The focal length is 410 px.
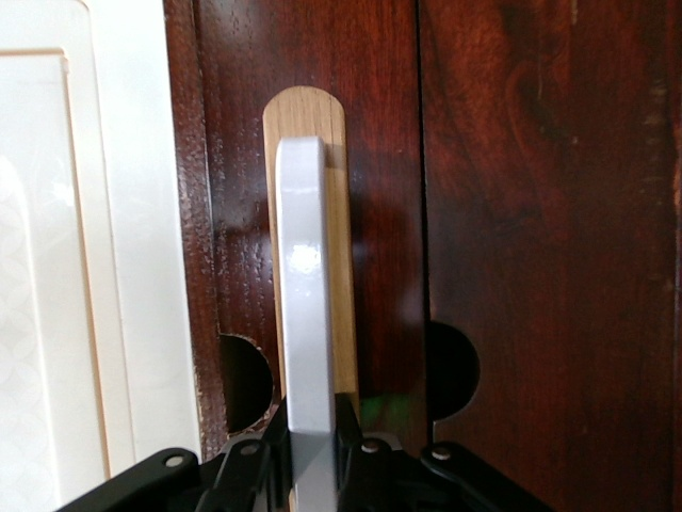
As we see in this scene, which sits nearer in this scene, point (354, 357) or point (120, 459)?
point (354, 357)

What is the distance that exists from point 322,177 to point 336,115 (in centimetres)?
3.4

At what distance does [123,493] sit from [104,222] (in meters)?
0.107

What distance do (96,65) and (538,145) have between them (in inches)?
6.76

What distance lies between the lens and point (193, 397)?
0.171 meters

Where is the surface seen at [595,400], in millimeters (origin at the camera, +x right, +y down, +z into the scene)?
(102, 56, 166)

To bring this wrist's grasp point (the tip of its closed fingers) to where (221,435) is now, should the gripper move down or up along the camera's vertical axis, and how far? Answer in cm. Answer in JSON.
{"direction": "down", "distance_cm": 2.0}

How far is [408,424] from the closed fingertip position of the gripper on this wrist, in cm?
4.1

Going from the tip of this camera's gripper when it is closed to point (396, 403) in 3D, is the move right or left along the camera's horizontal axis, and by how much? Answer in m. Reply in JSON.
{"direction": "right", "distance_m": 0.034}

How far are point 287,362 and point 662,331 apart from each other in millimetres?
148

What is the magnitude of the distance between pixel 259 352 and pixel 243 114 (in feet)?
0.308

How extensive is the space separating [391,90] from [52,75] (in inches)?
5.12

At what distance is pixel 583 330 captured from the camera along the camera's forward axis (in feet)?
0.536

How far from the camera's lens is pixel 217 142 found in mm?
159

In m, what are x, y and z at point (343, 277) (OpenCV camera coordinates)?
(0.000, 0.006, 0.153)

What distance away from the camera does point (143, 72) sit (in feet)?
0.515

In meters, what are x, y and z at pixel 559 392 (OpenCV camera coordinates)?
(0.087, 0.053, 0.166)

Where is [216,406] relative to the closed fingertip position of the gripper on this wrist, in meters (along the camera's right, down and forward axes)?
(-0.041, 0.008, 0.008)

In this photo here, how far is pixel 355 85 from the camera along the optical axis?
155mm

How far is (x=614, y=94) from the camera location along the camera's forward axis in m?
0.154

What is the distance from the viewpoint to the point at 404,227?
0.160 m

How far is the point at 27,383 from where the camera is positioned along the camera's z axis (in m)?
0.173

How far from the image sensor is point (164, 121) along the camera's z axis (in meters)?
0.159

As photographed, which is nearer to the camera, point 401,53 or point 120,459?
point 401,53
